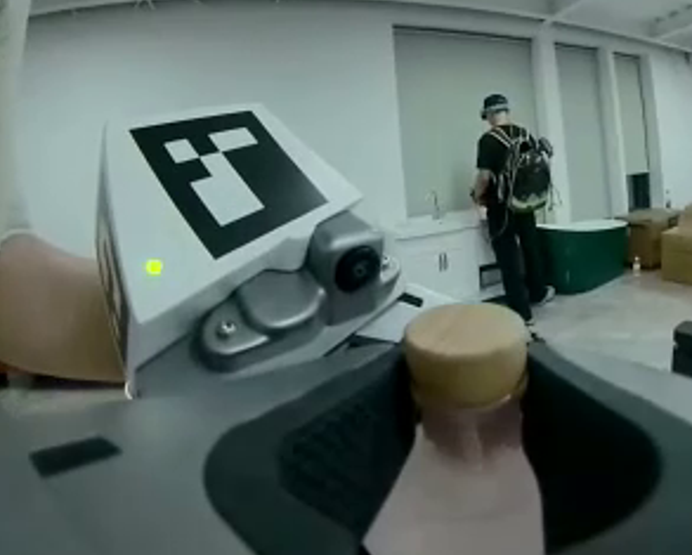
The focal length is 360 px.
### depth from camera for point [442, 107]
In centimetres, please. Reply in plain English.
Looking through the camera, point [442, 107] is about 298.7 cm away.

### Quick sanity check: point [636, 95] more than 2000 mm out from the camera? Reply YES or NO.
YES

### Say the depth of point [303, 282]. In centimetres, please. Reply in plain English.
Relative to the camera, point [303, 282] sits at a depth of 13.3 cm.

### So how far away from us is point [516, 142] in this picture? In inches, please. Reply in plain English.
The range from the camera to point [516, 142] is 83.2 in.

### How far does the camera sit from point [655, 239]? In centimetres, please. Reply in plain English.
Point [655, 239] appears at a camera distance of 266.4 cm.

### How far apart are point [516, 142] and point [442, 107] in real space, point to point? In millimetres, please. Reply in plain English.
From point [516, 142] to point [442, 107] it is 1142 mm.

